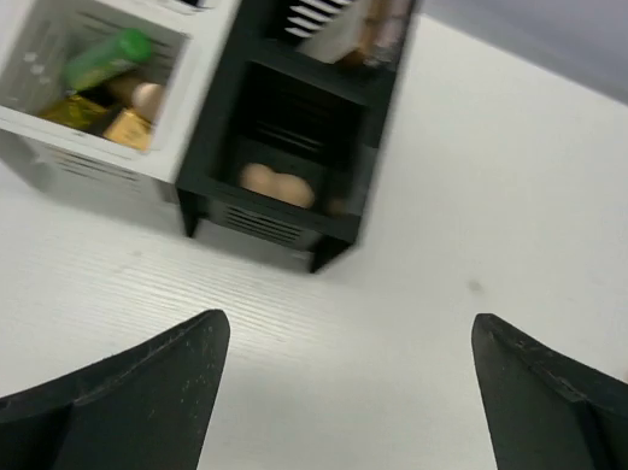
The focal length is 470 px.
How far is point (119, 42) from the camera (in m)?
0.258
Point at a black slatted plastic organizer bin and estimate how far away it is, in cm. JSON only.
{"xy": [293, 113], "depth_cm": 31.0}
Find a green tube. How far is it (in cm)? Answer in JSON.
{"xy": [119, 53], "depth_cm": 26.1}
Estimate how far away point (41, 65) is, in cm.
25.9
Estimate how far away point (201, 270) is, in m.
0.365
